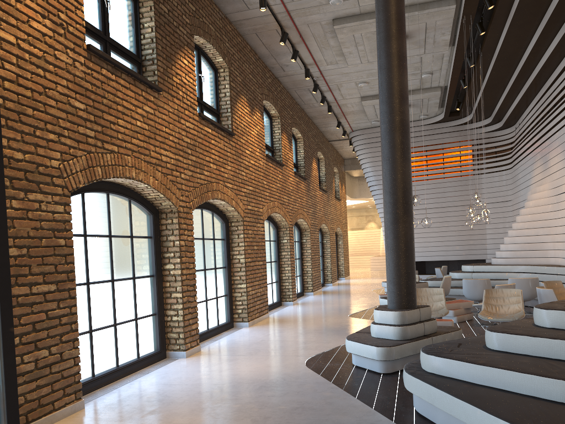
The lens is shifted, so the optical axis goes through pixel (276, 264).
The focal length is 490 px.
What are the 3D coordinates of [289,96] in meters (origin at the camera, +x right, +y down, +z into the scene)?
(0.37, -4.92, 14.27)

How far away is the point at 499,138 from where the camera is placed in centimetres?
1708

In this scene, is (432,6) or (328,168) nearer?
(432,6)

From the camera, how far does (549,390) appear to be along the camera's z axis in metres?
3.44

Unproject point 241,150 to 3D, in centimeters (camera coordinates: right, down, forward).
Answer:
(-73, -236, 1005)

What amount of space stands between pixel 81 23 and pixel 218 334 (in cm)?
572

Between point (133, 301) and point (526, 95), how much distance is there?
12.0 m

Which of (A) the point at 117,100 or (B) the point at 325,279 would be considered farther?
(B) the point at 325,279

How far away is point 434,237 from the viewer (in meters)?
18.3

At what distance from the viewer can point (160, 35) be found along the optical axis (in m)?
6.96

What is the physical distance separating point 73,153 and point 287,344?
4.47 m

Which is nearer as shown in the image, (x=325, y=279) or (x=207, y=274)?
(x=207, y=274)

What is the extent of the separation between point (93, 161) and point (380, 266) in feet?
90.4

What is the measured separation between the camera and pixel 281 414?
179 inches

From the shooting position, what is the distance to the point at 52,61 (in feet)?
15.7

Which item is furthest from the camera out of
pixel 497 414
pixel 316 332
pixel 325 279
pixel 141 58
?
pixel 325 279

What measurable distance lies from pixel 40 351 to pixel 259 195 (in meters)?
7.24

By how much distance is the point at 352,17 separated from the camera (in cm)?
969

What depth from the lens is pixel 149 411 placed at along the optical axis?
4847 mm

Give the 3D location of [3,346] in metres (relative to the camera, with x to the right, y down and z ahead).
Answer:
(-1.53, 0.46, 2.73)

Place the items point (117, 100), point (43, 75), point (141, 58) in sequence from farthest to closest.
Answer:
point (141, 58) → point (117, 100) → point (43, 75)

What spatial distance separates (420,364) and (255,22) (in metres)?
7.93

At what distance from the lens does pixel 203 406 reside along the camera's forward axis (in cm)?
490
